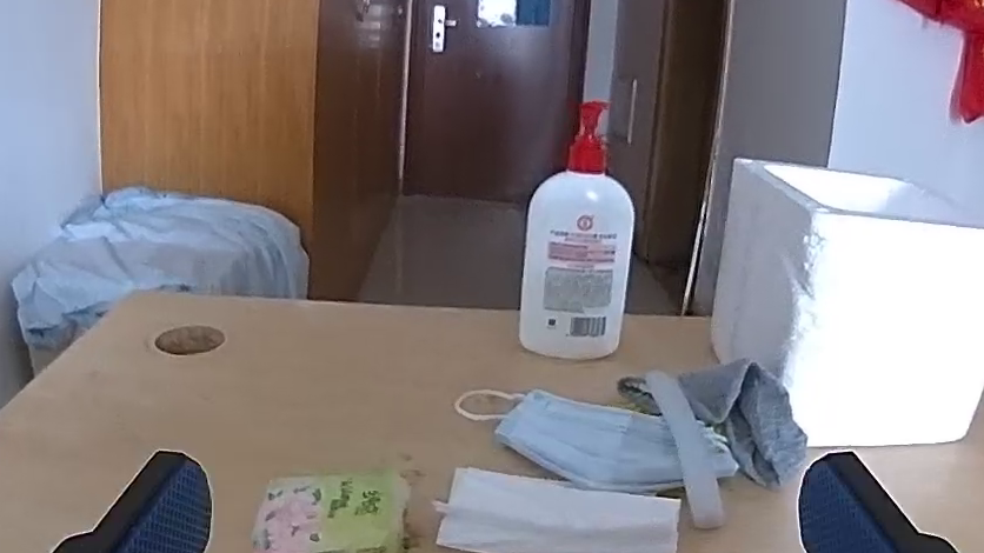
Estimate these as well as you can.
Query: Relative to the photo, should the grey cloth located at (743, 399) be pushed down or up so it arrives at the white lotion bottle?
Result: up
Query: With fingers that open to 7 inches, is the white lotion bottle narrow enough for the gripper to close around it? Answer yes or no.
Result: yes
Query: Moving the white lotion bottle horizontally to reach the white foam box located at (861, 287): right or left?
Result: right
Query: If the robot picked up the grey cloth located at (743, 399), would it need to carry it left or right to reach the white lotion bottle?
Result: left
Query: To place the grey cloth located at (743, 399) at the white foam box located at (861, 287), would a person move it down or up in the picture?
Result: up
